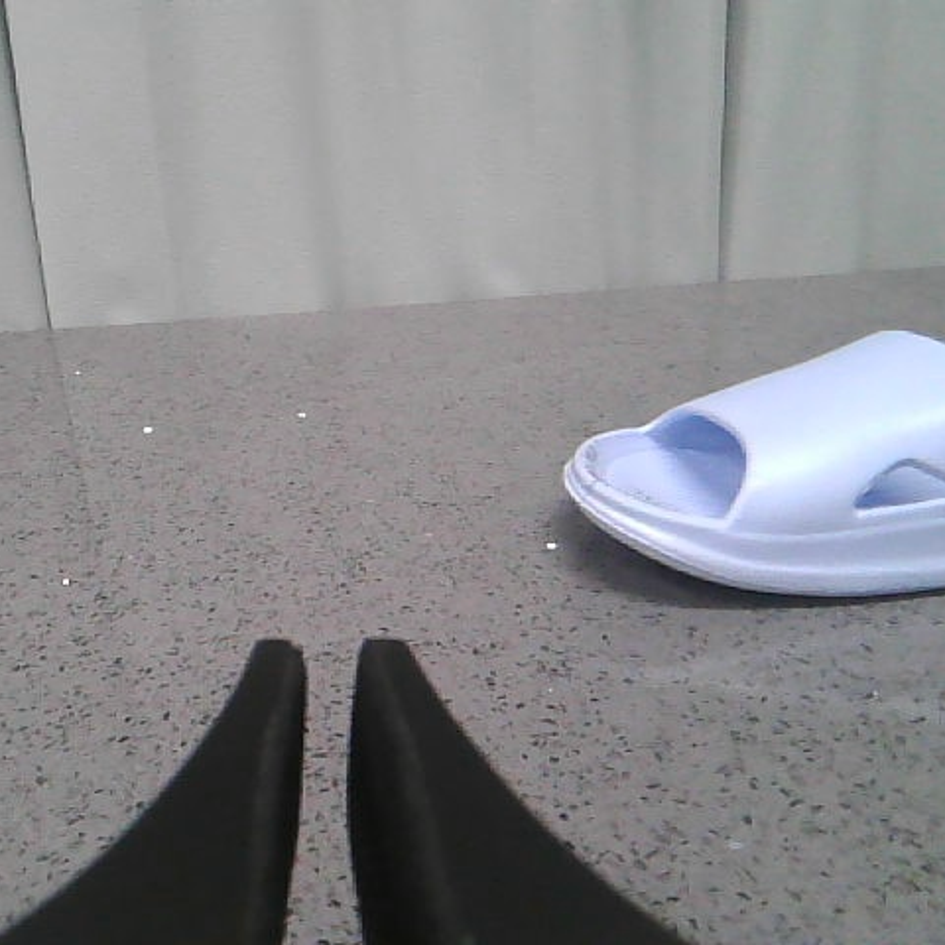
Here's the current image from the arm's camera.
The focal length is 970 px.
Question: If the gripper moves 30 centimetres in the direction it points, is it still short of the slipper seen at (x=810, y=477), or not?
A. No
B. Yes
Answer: A.

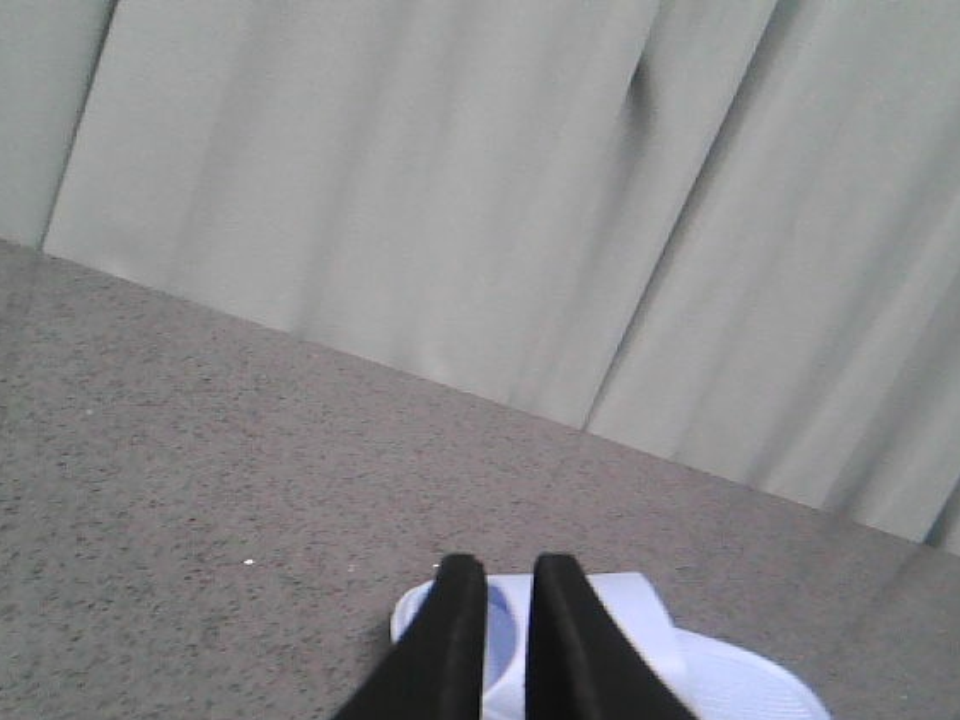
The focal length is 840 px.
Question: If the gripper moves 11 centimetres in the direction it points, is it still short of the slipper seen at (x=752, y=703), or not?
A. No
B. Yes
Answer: B.

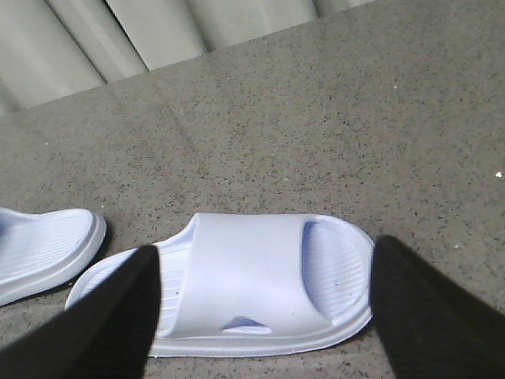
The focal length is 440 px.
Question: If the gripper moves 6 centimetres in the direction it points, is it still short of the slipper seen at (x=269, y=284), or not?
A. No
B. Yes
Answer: B.

